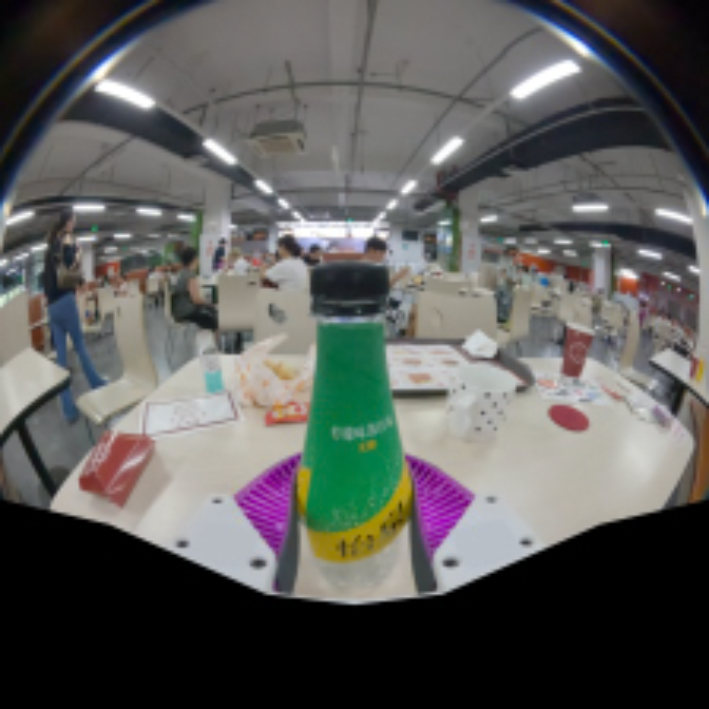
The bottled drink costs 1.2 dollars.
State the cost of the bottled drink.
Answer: The bottled drink costs 1.2 dollars.
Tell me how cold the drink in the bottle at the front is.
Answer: Can't tell from the photo.
Report the depth value at the small white cup @ [485, 406]. I need it in cm.
Answer: 30.0 cm
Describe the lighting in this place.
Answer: Bright overhead strip lights.
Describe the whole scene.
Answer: A wide fisheye view shows a large indoor dining hall with many pale tables and chairs and several people in the background. In front, a bottle with a green and yellow label stands between the gripper's purple ridged fingers. The table around it holds cups, a tray, papers and food packaging.
